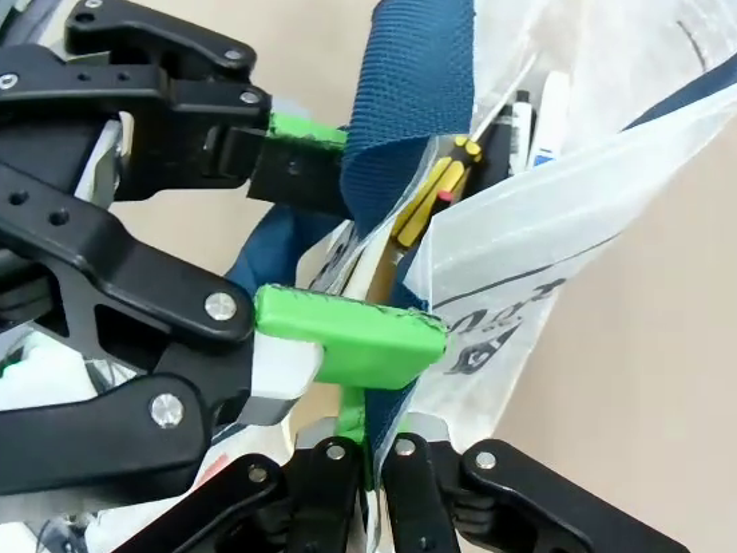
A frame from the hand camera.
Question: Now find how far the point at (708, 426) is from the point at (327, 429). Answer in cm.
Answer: I'd say 37.3 cm.

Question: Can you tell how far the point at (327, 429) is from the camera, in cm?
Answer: About 11.8 cm.

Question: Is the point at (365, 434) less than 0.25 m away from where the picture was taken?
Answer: Yes.

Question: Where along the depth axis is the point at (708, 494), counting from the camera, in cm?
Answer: Maybe 32.6 cm.

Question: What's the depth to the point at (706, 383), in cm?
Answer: It's 32.3 cm away.

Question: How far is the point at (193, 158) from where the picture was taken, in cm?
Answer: I'd estimate 11.6 cm.

